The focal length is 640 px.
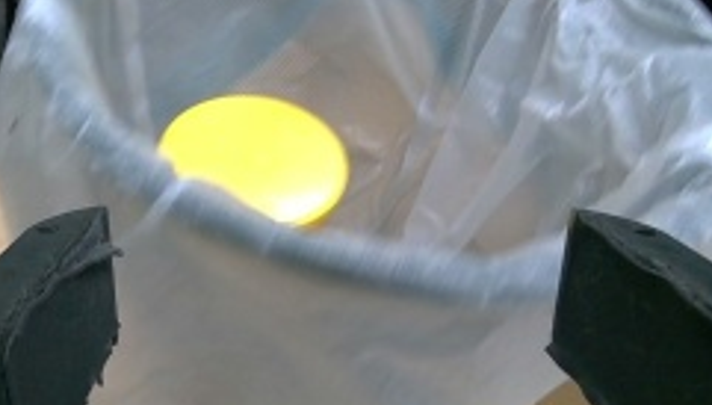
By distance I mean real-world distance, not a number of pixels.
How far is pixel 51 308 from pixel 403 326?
0.101 m

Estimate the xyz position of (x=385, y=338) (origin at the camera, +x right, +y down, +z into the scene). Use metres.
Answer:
(0.007, 0.034, 0.161)

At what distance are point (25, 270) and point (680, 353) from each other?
0.257 ft

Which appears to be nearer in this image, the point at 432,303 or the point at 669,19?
the point at 432,303

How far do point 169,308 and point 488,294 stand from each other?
8.2 cm

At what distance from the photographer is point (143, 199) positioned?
149mm

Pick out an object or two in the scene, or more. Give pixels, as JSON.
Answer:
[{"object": "yellow lid", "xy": [255, 158]}]

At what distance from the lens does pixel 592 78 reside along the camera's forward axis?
0.267 meters

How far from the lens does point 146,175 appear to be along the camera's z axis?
0.488 feet

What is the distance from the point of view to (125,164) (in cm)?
15.0

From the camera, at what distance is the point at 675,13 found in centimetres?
25.6

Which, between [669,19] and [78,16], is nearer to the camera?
[78,16]

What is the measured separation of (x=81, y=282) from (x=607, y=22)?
0.248 metres

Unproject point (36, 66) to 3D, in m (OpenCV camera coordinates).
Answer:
(-0.088, -0.038, 0.168)

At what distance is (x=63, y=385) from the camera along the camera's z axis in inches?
2.91

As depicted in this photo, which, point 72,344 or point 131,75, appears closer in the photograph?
point 72,344

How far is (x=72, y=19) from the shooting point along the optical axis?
0.196m

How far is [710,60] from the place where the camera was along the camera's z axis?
24.1 cm
